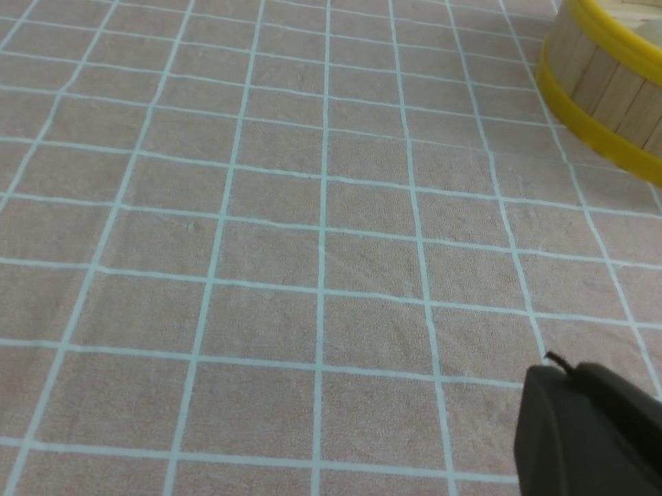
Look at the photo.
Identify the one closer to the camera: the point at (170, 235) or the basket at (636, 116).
point at (170, 235)
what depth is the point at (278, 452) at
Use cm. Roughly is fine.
21
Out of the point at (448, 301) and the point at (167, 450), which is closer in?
point at (167, 450)
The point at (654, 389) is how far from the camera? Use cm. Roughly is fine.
26
